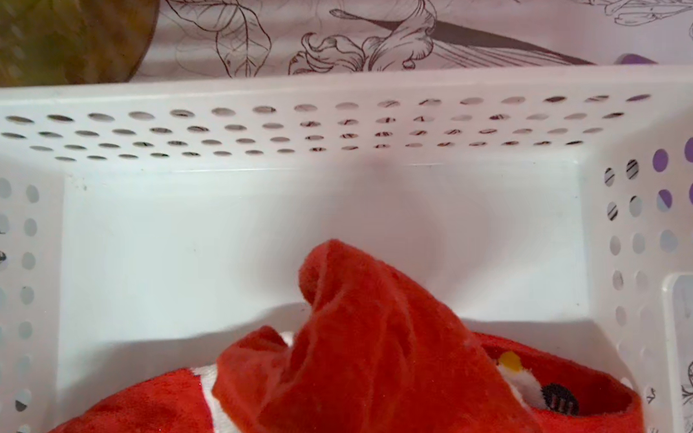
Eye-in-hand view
Measured from the camera, the white basket located at (281, 92) is 14.4 centimeters away.
The scene depth at pixel (277, 200) is 22.0 centimeters.
The distance separating pixel (174, 366) and the white basket located at (281, 92) is roughly 14.3 centimeters.
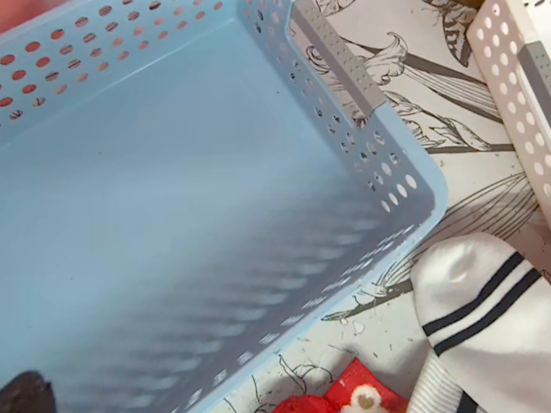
Measured from the camera, pixel (120, 73) is 36.6 centimeters away.
The scene depth at pixel (58, 25) is 29.7 centimeters.
The distance separating pixel (58, 25) and pixel (120, 73) is roughly 7.1 centimeters.
